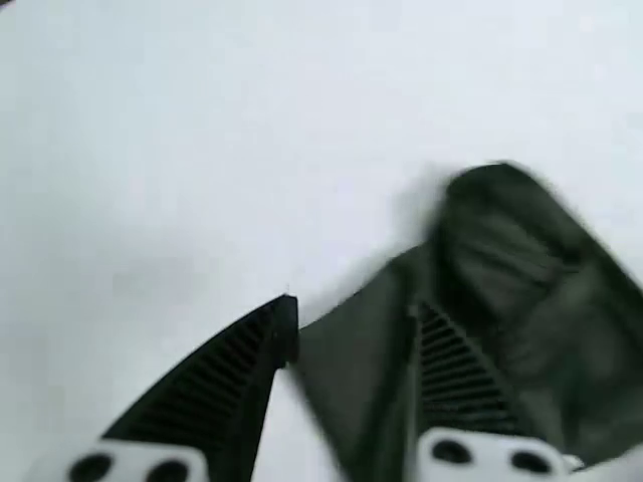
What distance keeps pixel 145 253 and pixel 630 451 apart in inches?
11.67

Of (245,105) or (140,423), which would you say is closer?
(140,423)

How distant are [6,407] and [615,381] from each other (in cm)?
36.1

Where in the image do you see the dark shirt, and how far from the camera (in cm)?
(521,282), 24.0 cm

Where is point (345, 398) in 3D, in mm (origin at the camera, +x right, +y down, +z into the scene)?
(14, 87, 253)

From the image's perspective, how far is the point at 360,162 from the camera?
263 mm

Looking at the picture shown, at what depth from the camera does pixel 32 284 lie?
0.290m

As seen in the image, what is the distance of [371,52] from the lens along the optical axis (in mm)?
263

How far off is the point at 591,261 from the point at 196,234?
0.220 metres

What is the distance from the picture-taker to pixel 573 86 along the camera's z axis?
0.812 feet

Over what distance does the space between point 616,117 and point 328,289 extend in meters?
0.182

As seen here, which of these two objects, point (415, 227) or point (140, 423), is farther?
point (415, 227)

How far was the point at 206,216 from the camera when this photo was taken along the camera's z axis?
27.6 centimetres

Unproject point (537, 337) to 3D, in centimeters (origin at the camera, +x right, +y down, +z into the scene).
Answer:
(11.3, 5.0, 23.9)

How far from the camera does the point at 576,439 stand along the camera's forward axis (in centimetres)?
23.6

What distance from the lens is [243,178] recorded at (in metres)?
0.273

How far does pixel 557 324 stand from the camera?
0.782 ft
